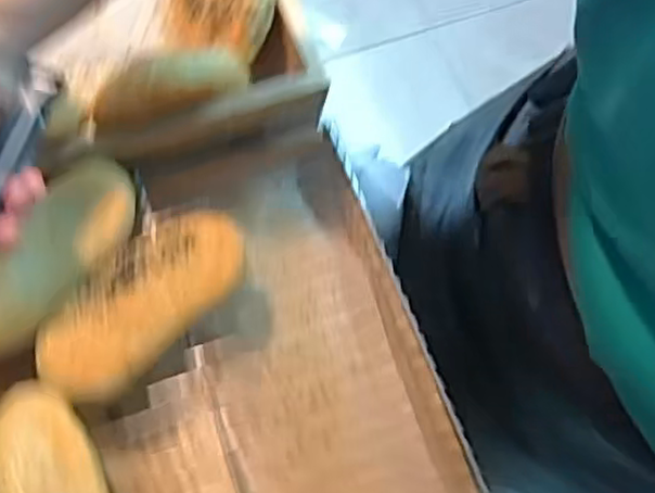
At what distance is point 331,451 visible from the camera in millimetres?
523

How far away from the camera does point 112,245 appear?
1.531ft

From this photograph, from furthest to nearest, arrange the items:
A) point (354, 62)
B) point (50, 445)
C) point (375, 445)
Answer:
point (354, 62) → point (375, 445) → point (50, 445)

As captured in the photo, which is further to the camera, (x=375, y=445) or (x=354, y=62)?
(x=354, y=62)

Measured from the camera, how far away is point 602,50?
0.923ft

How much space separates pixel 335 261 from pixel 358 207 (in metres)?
0.043

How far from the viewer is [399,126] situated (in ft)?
5.258

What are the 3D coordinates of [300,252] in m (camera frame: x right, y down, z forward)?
(-0.022, 0.002, 0.536)

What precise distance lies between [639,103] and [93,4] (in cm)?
28.1

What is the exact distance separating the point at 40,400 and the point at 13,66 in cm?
20.7

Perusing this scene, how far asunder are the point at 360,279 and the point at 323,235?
0.041 meters

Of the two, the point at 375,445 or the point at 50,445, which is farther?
the point at 375,445

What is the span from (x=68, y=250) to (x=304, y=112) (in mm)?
206

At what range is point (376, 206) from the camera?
2.384 ft

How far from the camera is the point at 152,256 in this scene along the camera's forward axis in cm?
47.1

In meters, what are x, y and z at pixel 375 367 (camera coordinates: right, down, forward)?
(0.030, 0.082, 0.532)

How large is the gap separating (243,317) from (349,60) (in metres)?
1.107

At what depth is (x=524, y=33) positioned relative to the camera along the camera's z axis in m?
1.550

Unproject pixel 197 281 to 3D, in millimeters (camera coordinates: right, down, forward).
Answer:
(-86, 21, 468)

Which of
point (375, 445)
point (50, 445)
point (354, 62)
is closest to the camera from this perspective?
point (50, 445)

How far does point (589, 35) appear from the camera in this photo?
28.8cm

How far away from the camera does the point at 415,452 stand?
52.7 centimetres
